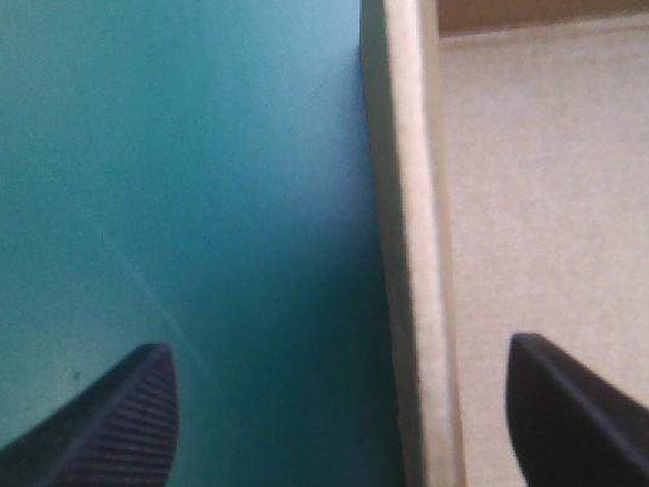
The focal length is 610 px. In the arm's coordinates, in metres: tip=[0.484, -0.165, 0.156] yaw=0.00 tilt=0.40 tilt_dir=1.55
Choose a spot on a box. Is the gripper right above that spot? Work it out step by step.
Box: at (549, 96)
Spot straight below the gripper: (339, 331)
Gap right in the image ≈ 0.066 m
Gap up in the image ≈ 0.071 m
Image right, in the arm's axes = (cos(yaw), sin(yaw)) = (cos(0.00), sin(0.00)) = (1.000, 0.000)
Image up, in the arm's axes = (-sin(yaw), cos(yaw)) = (0.000, 1.000)
Move = gap right × image right + gap up × image up = 0.066 × (1.000, 0.000) + 0.071 × (0.000, 1.000) = (0.066, 0.071) m
Goal = tip + move = (0.484, -0.165) + (0.066, 0.071) = (0.550, -0.094) m
Distance to move = √(0.066² + 0.071²) = 0.097 m
Lined up (within 0.02 m)? 0.097 ≥ 0.02, so no
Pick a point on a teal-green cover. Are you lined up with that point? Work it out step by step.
Teal-green cover: at (161, 182)
Spot straight below the gripper: (339, 331)
Gap right in the image ≈ -0.054 m
Gap up in the image ≈ 0.049 m
Image right, in the arm's axes = (cos(yaw), sin(yaw)) = (cos(0.00), sin(0.00)) = (1.000, 0.000)
Image up, in the arm's axes = (-sin(yaw), cos(yaw)) = (0.000, 1.000)
Move = gap right × image right + gap up × image up = -0.054 × (1.000, 0.000) + 0.049 × (0.000, 1.000) = (-0.054, 0.049) m
Goal = tip + move = (0.484, -0.165) + (-0.054, 0.049) = (0.430, -0.116) m
Distance to move = √((-0.054)² + 0.049²) = 0.073 m
Lined up (within 0.02 m)? 0.073 ≥ 0.02, so no
